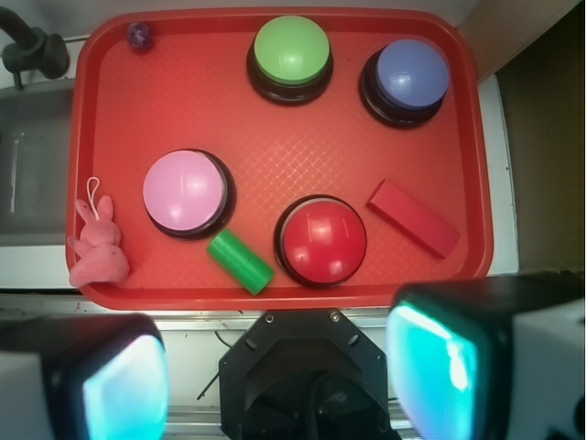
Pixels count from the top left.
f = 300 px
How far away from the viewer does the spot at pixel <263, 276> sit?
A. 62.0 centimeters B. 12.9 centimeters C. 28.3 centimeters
C. 28.3 centimeters
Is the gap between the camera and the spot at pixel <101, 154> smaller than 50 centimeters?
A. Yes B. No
A. Yes
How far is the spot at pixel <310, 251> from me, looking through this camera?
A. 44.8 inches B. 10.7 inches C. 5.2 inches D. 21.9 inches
B. 10.7 inches
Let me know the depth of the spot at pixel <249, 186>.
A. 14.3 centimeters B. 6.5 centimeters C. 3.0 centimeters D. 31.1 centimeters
D. 31.1 centimeters
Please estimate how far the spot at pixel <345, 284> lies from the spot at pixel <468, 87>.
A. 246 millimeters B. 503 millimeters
A. 246 millimeters
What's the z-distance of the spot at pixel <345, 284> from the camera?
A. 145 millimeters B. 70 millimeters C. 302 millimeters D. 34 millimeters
C. 302 millimeters
